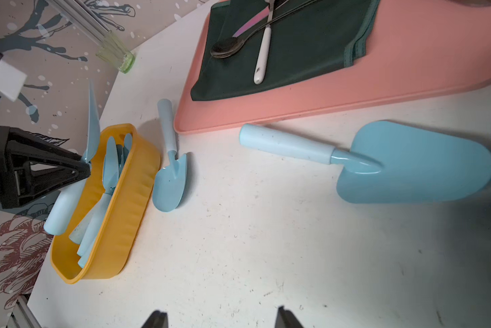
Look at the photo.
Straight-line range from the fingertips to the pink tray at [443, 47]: 27 cm.
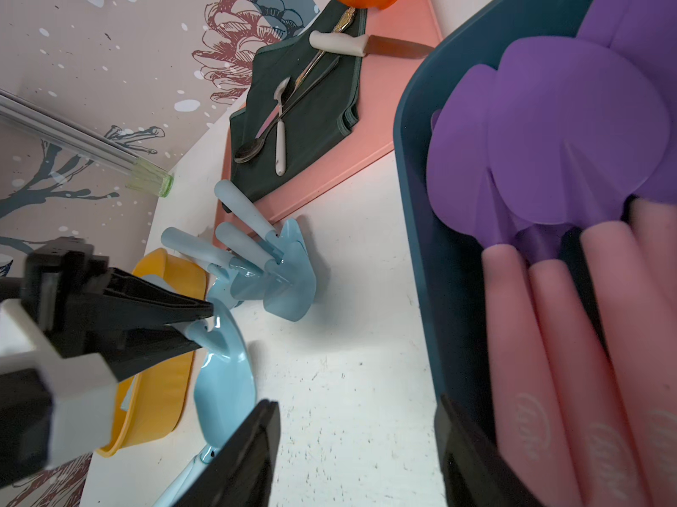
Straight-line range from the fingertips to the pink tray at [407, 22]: 35 cm.
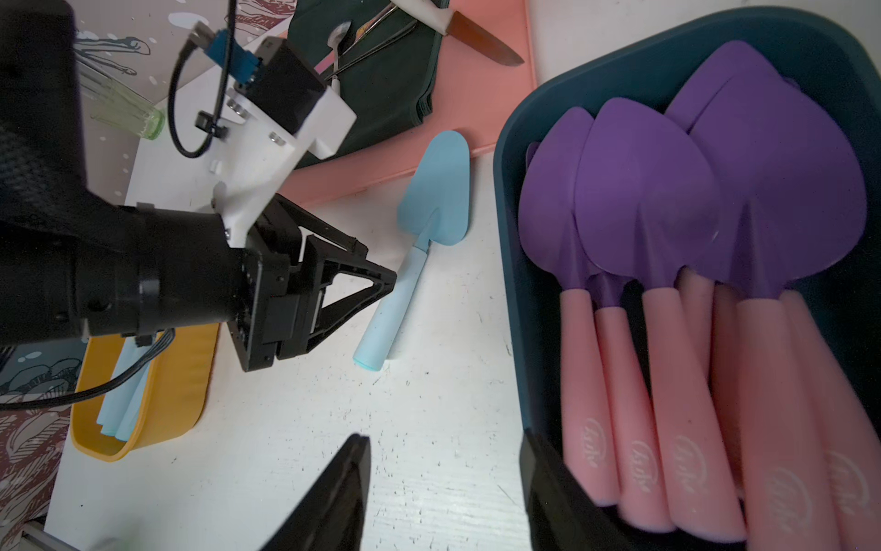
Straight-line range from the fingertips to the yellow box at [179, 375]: 38 cm.
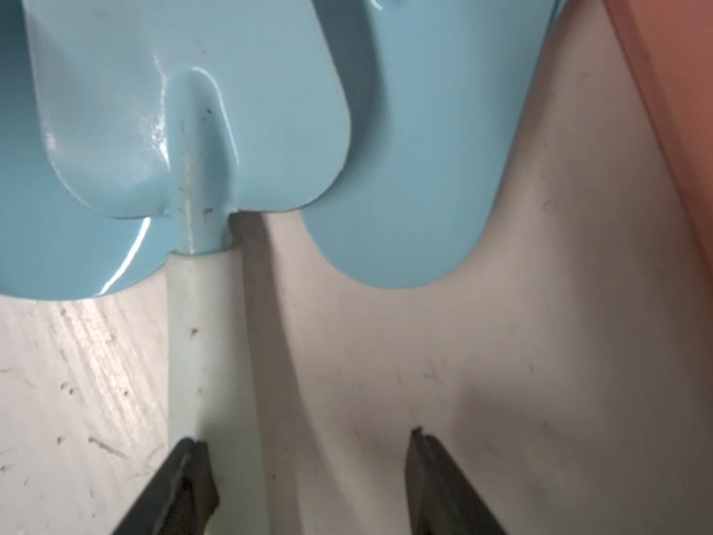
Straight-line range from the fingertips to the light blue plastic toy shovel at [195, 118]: 7 cm.
